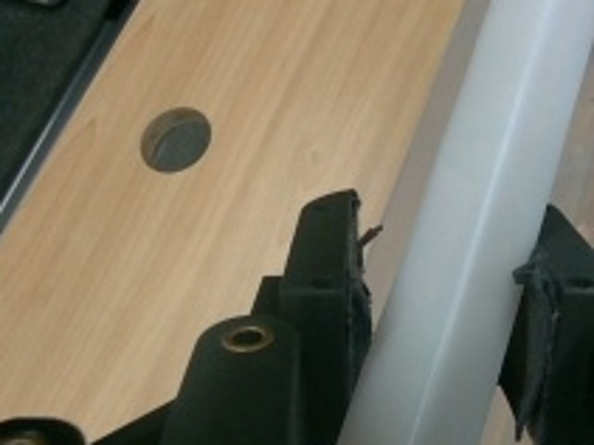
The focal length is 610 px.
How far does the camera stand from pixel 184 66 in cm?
44.2

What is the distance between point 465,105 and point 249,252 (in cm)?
28.4

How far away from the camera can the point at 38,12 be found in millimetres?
1453

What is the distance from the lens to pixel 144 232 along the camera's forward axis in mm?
397

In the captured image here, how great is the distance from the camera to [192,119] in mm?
423

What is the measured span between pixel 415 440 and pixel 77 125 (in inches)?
16.14

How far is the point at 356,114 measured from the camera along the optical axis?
1.281 ft

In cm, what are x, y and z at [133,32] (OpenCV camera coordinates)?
(-11.5, -13.6, 46.7)

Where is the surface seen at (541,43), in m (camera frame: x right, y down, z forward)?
(0.039, -0.029, 0.095)

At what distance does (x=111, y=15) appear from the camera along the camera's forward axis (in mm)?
1366

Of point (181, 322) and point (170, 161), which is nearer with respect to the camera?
point (181, 322)

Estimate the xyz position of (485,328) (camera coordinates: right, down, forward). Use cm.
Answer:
(2.8, 1.6, 8.7)

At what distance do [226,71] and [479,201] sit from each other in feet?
1.189

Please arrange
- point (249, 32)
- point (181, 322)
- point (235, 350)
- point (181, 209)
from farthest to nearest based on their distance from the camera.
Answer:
point (249, 32), point (181, 209), point (181, 322), point (235, 350)

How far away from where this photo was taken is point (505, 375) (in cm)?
9.4

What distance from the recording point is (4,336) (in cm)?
39.5

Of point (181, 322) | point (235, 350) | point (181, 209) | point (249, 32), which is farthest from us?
point (249, 32)

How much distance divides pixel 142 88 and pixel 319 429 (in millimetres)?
392

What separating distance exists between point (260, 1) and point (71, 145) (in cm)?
16.4

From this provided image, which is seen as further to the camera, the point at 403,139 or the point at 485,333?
the point at 403,139

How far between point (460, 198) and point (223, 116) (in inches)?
13.36

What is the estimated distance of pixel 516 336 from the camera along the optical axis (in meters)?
0.090

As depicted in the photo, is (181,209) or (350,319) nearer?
(350,319)
